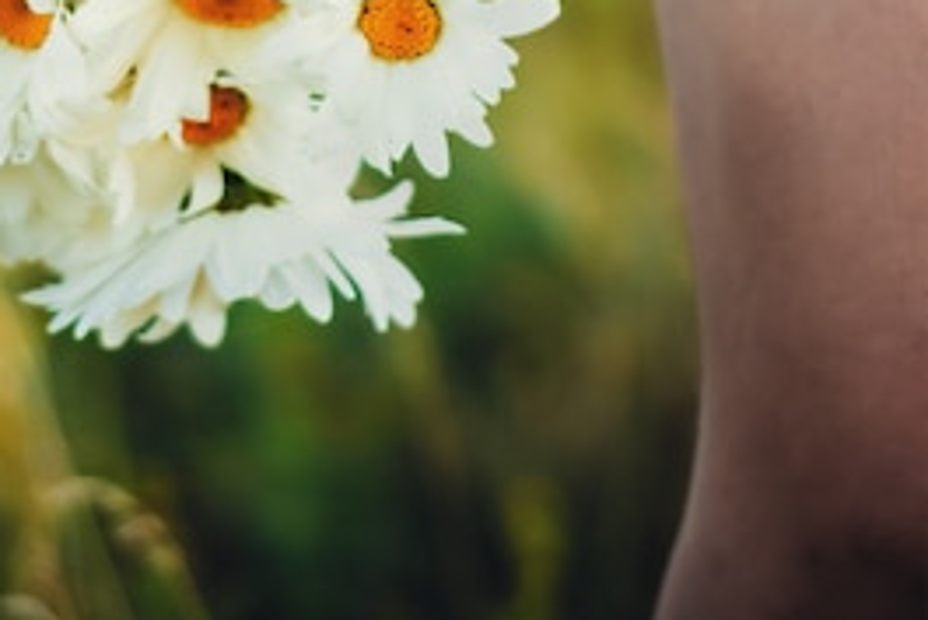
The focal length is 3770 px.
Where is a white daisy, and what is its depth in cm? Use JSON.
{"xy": [246, 267], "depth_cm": 93.2}
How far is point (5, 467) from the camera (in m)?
1.58
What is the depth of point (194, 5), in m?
0.91
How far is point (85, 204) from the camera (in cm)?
95.8
